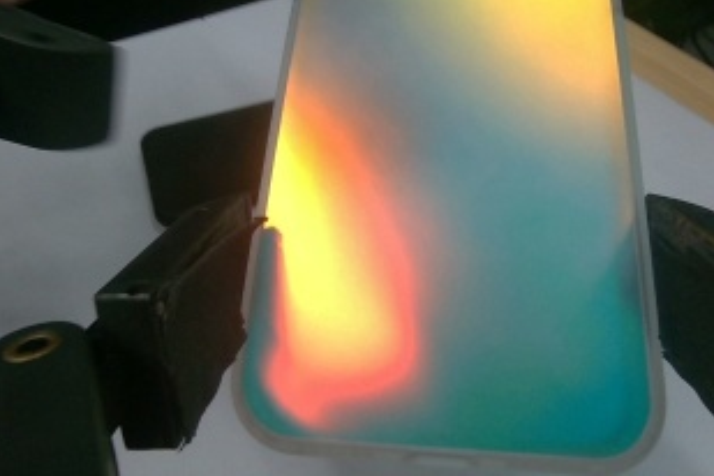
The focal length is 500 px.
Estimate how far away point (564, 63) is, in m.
0.10
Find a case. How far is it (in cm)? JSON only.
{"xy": [458, 209], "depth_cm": 8.7}
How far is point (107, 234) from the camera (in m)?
0.27
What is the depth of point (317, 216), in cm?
8.9
